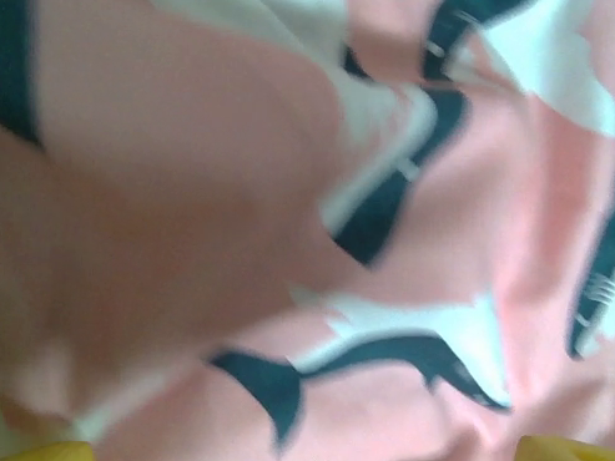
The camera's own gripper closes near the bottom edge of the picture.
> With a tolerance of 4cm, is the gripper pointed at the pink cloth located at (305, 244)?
Yes
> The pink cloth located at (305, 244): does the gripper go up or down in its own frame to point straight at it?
Up
